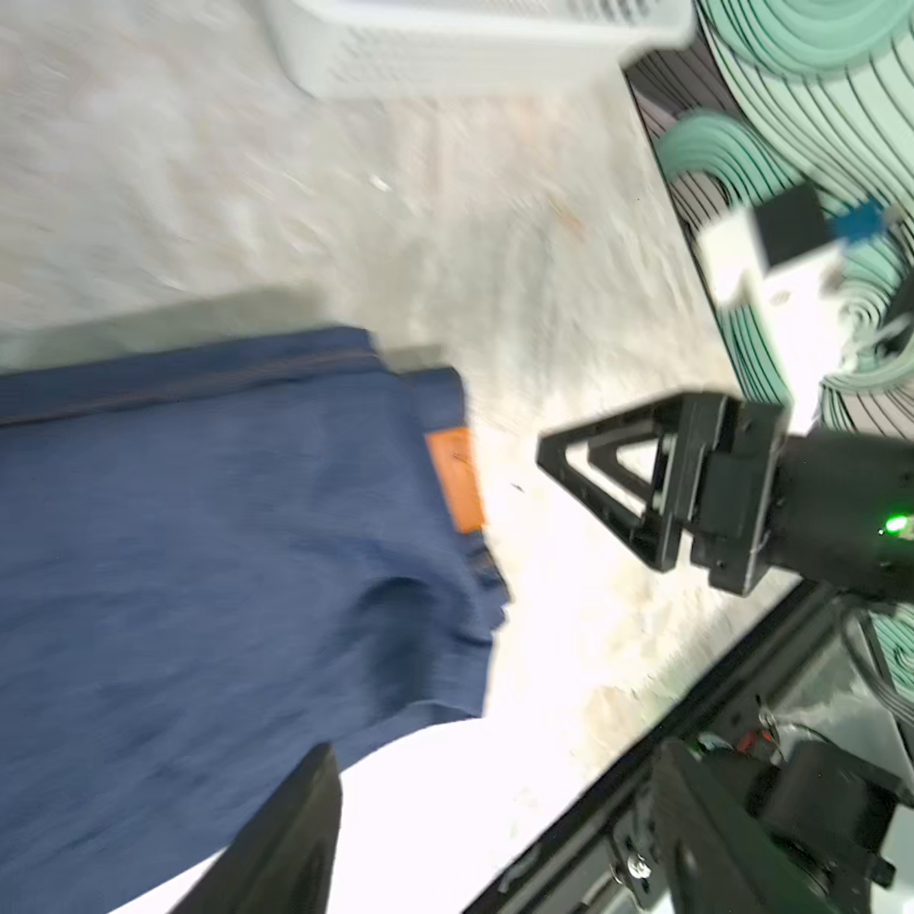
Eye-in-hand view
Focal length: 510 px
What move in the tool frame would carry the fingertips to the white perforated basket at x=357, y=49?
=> Left: 8.3 cm, up: 15.7 cm and forward: 31.2 cm
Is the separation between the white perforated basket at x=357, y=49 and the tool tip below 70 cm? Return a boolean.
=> True
